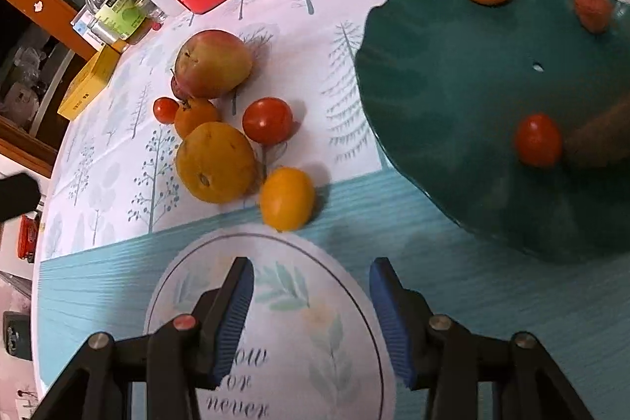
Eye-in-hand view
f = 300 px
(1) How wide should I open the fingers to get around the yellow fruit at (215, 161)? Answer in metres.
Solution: 0.051 m.
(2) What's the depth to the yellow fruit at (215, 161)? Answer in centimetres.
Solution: 17.7 cm.
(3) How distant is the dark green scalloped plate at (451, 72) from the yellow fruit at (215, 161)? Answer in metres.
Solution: 0.159 m.
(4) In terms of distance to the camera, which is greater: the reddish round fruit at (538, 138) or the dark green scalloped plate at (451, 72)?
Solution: The dark green scalloped plate.
